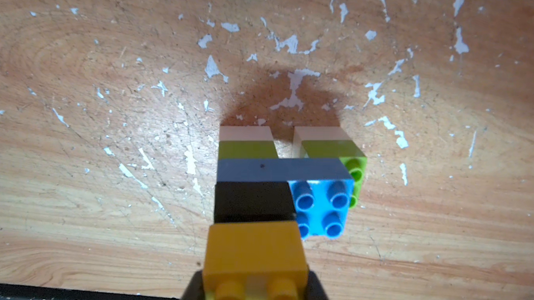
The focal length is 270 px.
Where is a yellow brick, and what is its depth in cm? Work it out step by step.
Pixel: (256, 266)
Edges: (204, 286), (306, 282)
Span in pixels = √((306 − 204)² + (286 − 282)²) = 102 px
True span ≈ 3.1 cm
Depth = focal length × true span ÷ span in pixels = 270 × 3.1 ÷ 102 = 8.2 cm
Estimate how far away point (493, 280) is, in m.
0.256
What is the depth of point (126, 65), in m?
0.149
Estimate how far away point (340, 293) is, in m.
0.243
